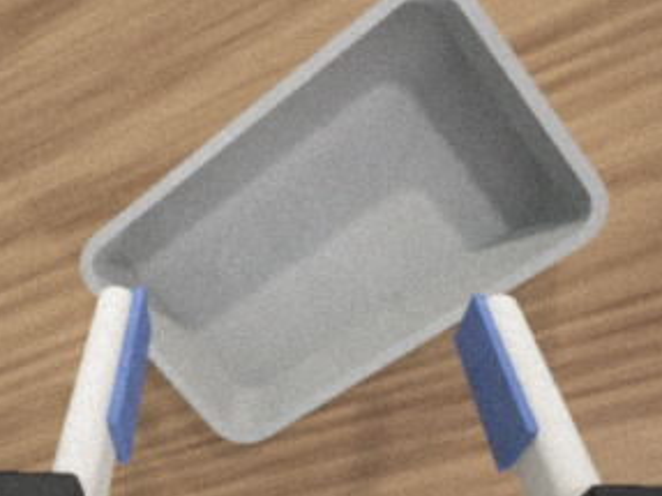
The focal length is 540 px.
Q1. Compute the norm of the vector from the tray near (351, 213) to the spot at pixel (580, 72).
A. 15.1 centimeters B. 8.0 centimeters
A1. B

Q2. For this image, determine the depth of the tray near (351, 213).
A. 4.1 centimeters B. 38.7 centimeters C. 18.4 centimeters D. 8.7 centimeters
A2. C

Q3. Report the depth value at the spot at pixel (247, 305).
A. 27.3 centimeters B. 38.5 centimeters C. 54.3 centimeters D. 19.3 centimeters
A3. D

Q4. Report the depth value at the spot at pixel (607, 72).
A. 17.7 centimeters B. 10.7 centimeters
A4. A

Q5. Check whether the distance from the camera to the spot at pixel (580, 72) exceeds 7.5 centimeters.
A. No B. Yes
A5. B

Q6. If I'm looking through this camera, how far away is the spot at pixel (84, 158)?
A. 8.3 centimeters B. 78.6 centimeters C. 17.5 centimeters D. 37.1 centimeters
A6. C

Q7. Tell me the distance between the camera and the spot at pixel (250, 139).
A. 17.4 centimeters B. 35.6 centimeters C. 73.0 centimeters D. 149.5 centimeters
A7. A

